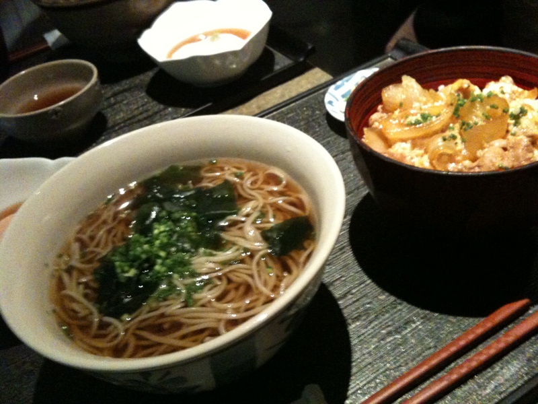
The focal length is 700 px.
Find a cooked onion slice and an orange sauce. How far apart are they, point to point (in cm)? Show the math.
Cooked onion slice: pixel (483, 122), depth ~ 38.0 cm
Orange sauce: pixel (207, 36), depth ~ 63.4 cm
Offset across the image ~ 20.1 cm
Depth offset = 63.4 - 38.0 = 25.4 cm
Straight-line distance = sqrt(offset across the image**2 + depth offset**2) = sqrt(20.1**2 + 25.4**2) = 32.4 cm
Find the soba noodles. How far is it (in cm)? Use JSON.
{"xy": [186, 272], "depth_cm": 36.8}
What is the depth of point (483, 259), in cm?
37.7
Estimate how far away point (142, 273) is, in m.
0.368
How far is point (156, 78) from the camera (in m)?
0.643
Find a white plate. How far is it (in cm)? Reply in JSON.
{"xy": [344, 92], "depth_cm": 52.2}
